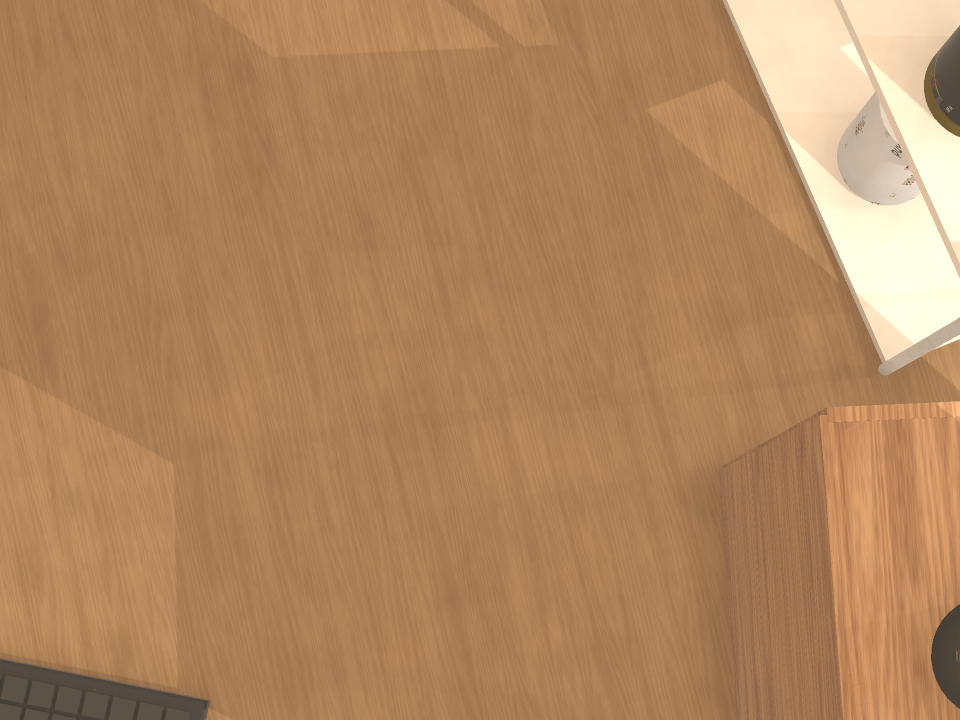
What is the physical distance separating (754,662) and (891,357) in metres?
0.255

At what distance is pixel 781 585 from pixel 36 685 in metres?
0.519

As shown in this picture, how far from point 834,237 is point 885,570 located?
1.361ft

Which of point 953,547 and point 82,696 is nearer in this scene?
point 953,547

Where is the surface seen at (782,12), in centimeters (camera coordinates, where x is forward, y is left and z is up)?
(119.0, -22.3, 25.6)

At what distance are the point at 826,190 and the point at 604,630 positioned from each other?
0.355 meters

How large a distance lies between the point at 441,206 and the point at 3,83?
0.337 m

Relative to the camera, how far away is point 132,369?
3.803 feet

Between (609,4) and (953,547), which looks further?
(609,4)

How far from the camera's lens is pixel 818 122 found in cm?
117.7

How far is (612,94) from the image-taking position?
1.191 m

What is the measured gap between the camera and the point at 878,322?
1.155m

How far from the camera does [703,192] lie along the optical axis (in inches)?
46.46

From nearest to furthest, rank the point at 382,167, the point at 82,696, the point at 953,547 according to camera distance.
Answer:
the point at 953,547, the point at 82,696, the point at 382,167

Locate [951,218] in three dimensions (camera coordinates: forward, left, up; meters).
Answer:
(0.946, -0.277, 0.083)

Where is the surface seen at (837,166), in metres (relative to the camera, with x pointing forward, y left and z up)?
(1.172, -0.260, 0.141)

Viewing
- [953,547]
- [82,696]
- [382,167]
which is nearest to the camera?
[953,547]

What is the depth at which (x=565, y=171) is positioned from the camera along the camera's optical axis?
1.182 meters

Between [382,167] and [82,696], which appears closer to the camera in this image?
[82,696]

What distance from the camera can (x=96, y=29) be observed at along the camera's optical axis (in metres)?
1.197

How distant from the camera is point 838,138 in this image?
1176 millimetres

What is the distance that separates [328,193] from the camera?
3.869 feet

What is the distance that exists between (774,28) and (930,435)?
0.470m
